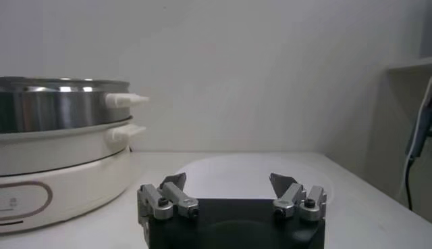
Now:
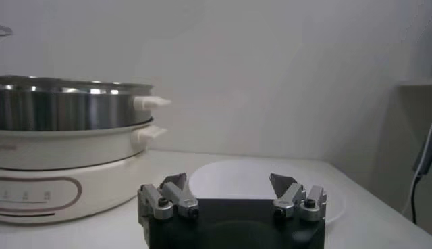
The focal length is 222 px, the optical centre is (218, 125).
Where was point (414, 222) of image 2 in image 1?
[410, 206]
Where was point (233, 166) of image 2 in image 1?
[221, 161]
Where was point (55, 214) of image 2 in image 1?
[23, 221]
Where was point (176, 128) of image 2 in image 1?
[163, 127]
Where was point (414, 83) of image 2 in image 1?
[402, 67]
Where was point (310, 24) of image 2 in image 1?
[293, 13]
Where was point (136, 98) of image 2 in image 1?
[108, 95]
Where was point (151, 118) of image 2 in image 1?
[130, 116]
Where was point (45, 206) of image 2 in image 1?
[12, 214]
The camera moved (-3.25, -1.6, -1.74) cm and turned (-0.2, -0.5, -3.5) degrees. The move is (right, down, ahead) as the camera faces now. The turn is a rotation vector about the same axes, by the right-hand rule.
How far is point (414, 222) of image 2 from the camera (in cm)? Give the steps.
Match in image 1: (410, 206)
Lens distortion: small
Corrected for the turn = (410, 206) rotated by (0.2, 0.5, 3.5) degrees = (408, 217)
Parallax in x = 408 - 414 = -6 px, too small to triangulate
Estimated depth ≈ 58.4 cm
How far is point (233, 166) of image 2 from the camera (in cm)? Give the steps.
Match in image 1: (221, 161)
Lens distortion: small
Corrected for the turn = (221, 161) rotated by (0.2, 0.5, 3.5) degrees = (221, 160)
Parallax in x = 221 - 233 = -12 px
Pixels from centre = 221 - 218 = 3 px
Depth = (focal length · move right - pixels from centre · move ahead) / parallax = (222 · (-3.25) - 3 · (-1.74)) / (-12) = (-721.5 - (-5.22)) / (-12) = -716.28 / (-12) = 59.7 cm
